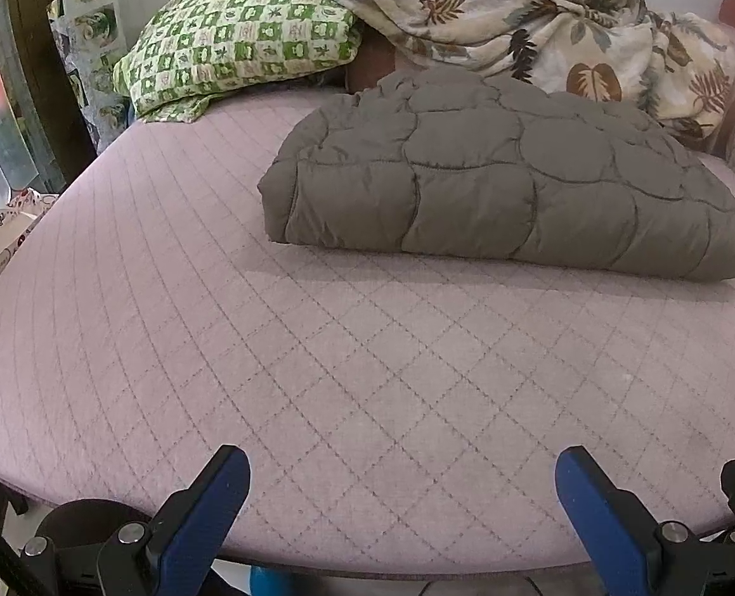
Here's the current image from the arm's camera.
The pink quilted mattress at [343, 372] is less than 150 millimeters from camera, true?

No.

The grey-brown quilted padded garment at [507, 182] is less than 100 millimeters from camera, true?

No.

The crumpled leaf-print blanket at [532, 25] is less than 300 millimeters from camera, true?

No.

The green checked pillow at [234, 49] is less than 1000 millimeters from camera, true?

Yes.

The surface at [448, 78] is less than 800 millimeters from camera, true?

Yes.

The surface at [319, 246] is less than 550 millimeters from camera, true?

Yes.

